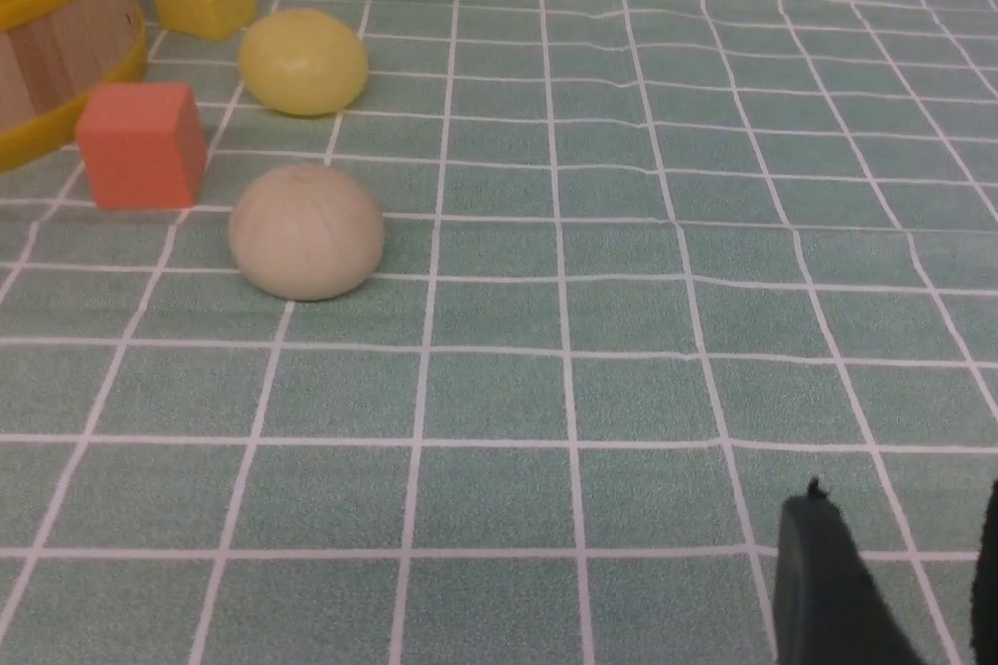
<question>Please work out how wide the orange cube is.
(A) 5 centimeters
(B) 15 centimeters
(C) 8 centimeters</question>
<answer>A</answer>
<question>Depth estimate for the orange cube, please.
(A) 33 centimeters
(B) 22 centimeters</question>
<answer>A</answer>
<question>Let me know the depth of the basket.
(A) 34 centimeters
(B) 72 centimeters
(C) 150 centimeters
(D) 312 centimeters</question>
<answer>A</answer>
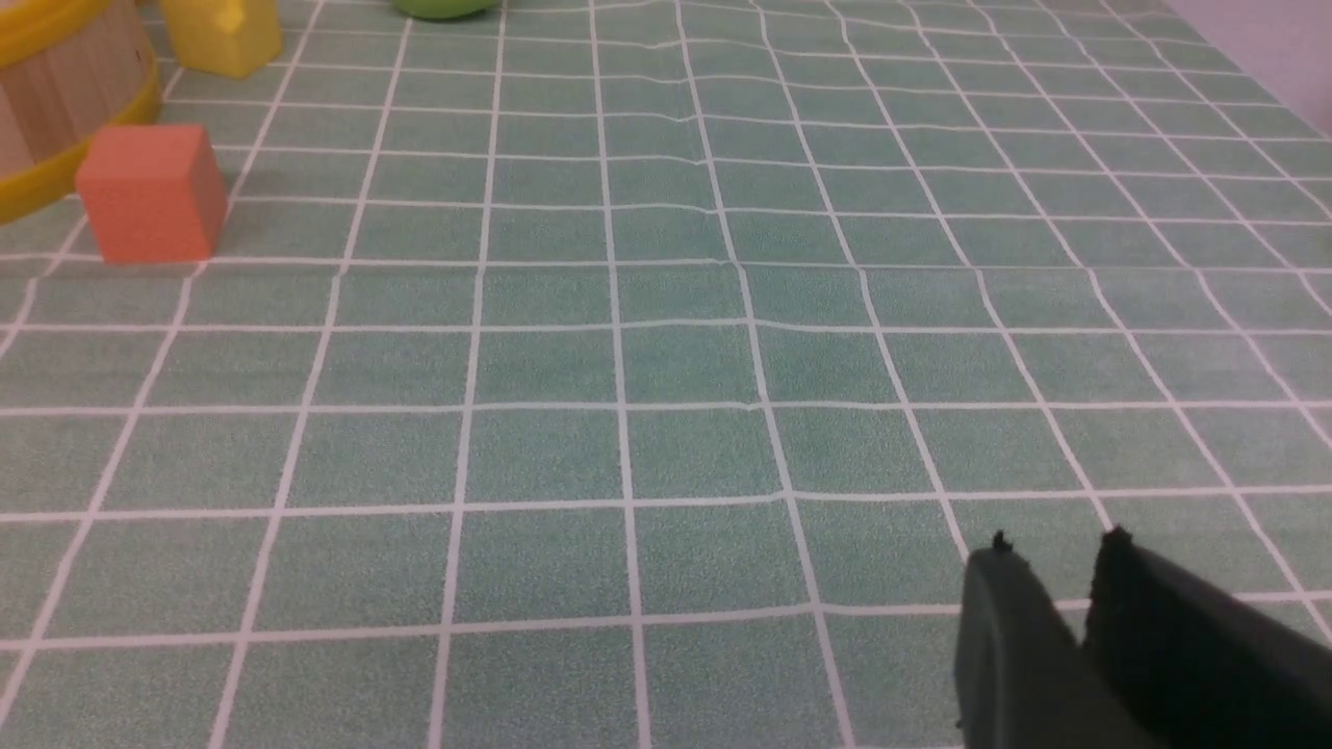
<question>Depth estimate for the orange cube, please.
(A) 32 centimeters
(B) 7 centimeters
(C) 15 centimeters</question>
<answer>A</answer>
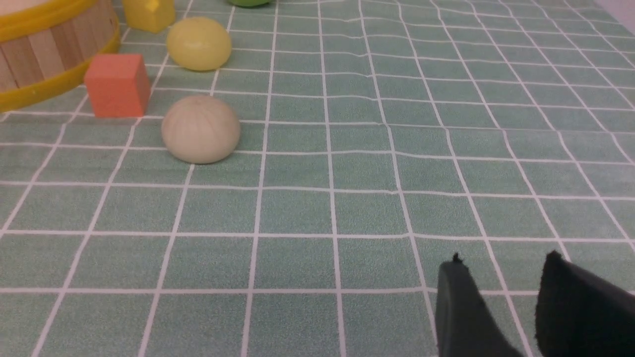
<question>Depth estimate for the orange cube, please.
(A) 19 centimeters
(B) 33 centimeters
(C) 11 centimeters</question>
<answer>B</answer>
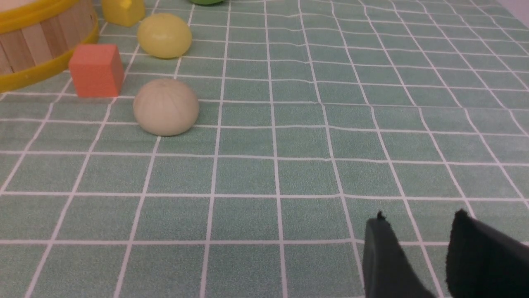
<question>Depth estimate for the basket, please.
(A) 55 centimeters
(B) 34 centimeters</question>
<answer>B</answer>
